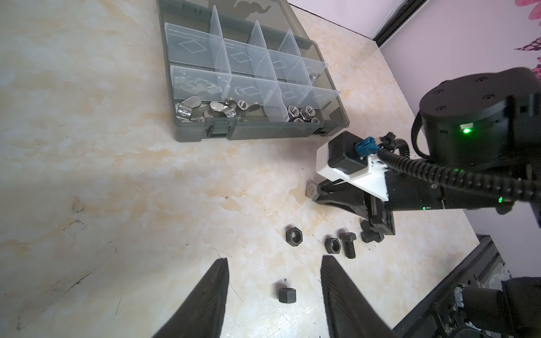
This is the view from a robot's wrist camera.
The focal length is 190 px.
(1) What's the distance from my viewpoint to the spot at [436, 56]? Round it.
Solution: The camera is separated from the spot at [436, 56] by 0.63 meters.
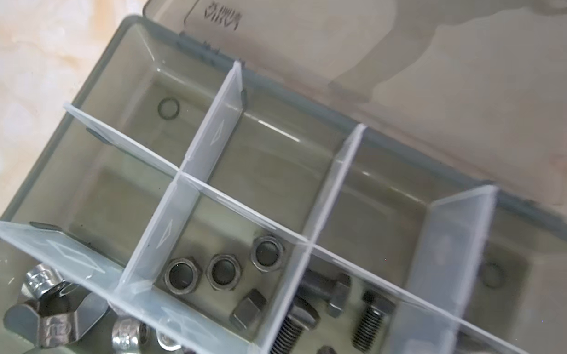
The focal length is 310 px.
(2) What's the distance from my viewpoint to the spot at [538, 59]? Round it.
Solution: The camera is separated from the spot at [538, 59] by 0.25 meters.
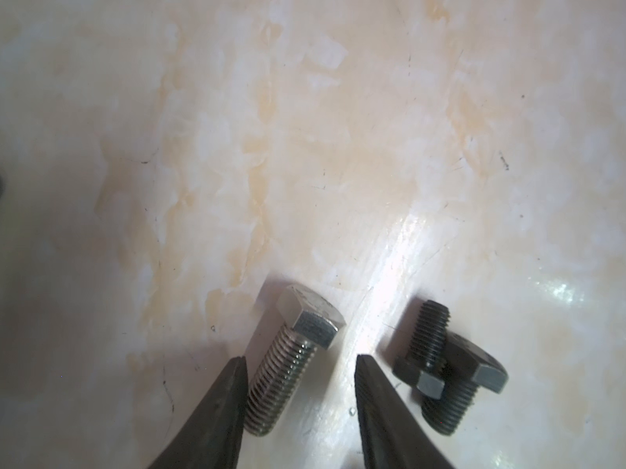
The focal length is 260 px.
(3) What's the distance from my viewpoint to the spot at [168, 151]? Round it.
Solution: The camera is separated from the spot at [168, 151] by 0.10 meters.
